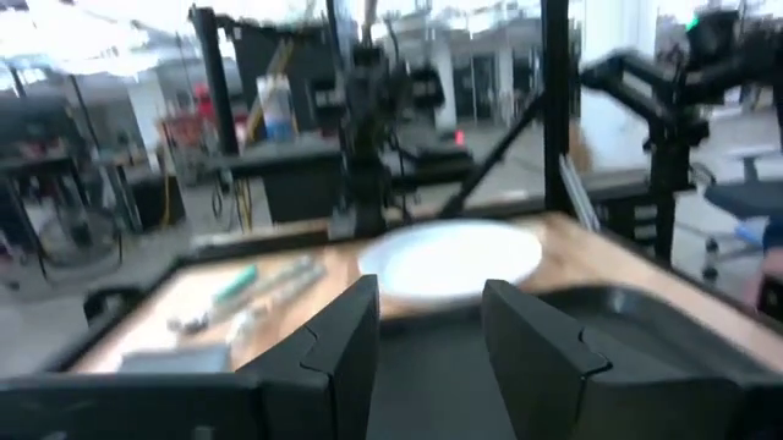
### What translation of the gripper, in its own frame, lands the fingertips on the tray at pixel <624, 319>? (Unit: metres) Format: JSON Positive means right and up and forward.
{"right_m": 0.224, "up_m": -0.175, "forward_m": 0.249}

